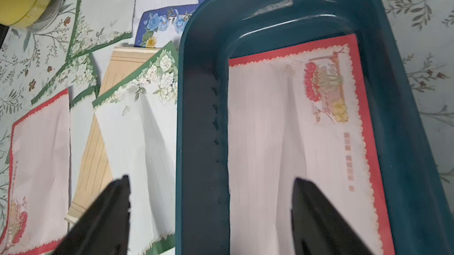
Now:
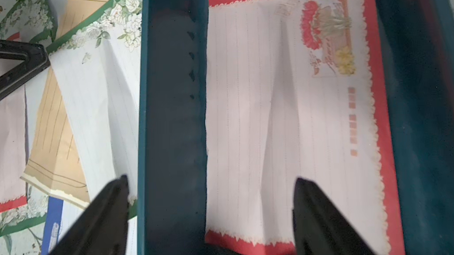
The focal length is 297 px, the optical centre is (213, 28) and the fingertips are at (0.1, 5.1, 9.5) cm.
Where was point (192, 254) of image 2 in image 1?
out of view
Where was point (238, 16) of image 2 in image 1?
[253, 74]
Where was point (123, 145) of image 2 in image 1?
[158, 186]
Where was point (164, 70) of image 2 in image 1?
[194, 119]
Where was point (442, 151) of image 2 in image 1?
[416, 182]
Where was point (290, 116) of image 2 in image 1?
[298, 157]
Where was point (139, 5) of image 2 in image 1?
[172, 65]
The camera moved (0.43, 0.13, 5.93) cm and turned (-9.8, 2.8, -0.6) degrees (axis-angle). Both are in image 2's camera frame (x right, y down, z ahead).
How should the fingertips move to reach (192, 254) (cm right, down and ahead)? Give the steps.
In image 1: out of view, so can't triangulate
Depth by eye ~ 18.8 cm
Right of the camera ~ -1.3 cm
Down from the camera ~ 13.4 cm
From the fingertips = (right, down, depth) - fingertips = (-1.3, 13.4, 18.8) - (0.1, 5.1, 9.5) = (-1.4, 8.3, 9.3) cm
Between the fingers? no
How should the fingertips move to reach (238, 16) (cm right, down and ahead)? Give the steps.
In image 1: (253, 74)
Lens distortion: small
With the camera's turn undone = (253, 74) rotated by (9.8, -2.8, 0.6) degrees = (238, 23)
Disparity in y = 23 - 16 = 7 px, too small to triangulate
Depth by eye ~ 23.6 cm
Right of the camera = (x - centre x) * depth / focal length = (238 - 213) * 23.6 / 297 = 2.0 cm
Down from the camera = (y - centre y) * depth / focal length = (16 - 28) * 23.6 / 297 = -1.0 cm
From the fingertips = (right, down, depth) - fingertips = (2.0, -1.0, 23.6) - (0.1, 5.1, 9.5) = (1.9, -6.1, 14.1) cm
Between the fingers? no
